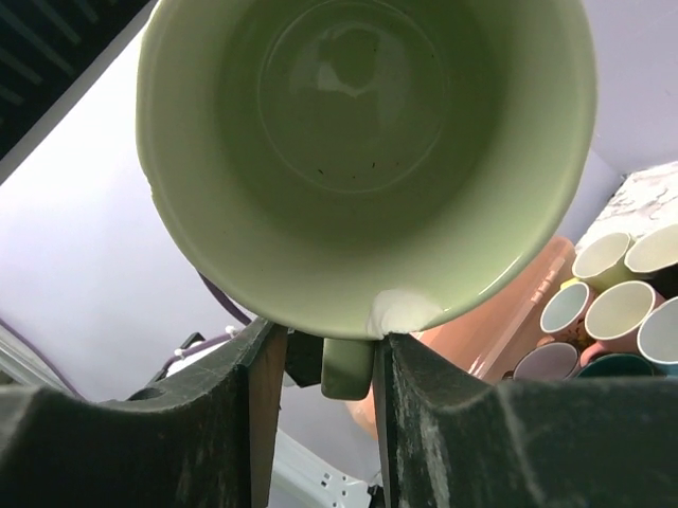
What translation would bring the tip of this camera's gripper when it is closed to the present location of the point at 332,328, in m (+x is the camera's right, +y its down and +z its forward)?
(0.003, 0.000, -0.037)

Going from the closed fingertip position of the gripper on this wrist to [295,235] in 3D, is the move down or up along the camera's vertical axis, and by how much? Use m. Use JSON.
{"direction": "up", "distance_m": 0.026}

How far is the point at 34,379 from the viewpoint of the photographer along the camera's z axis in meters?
0.715

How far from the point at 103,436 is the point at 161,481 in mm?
17

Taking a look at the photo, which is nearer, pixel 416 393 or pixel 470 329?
pixel 416 393

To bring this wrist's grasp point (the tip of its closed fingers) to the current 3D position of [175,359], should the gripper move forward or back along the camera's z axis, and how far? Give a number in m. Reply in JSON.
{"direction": "forward", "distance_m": 0.318}

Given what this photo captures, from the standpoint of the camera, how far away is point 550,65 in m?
0.100

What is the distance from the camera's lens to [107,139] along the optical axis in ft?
2.445

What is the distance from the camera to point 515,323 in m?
0.597

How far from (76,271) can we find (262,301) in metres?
0.786

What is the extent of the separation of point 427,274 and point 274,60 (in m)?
0.088

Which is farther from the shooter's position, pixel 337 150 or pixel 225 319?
pixel 225 319

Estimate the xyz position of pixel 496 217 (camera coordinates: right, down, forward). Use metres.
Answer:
(0.044, -0.011, 0.118)

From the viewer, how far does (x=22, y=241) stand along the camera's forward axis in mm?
733

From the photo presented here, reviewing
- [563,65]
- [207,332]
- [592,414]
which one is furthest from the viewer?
[207,332]

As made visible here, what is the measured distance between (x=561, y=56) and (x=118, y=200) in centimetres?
80.3

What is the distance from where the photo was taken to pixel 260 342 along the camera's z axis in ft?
0.341

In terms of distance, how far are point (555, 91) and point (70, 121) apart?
0.861 m

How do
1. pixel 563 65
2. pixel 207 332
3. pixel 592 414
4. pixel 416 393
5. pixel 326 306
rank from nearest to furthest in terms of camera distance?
1. pixel 592 414
2. pixel 416 393
3. pixel 563 65
4. pixel 326 306
5. pixel 207 332

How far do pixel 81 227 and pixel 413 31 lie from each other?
0.781 meters

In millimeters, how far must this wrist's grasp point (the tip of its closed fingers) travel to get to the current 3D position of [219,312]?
672

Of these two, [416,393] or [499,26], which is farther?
[499,26]

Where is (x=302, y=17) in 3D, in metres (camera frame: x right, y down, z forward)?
(-0.013, -0.080, 0.137)

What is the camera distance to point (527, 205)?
10.9 cm

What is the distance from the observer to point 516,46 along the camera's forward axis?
10.8 centimetres

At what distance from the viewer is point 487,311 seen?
1.964ft

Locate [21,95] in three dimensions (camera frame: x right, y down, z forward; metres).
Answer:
(-1.480, -0.745, 1.894)
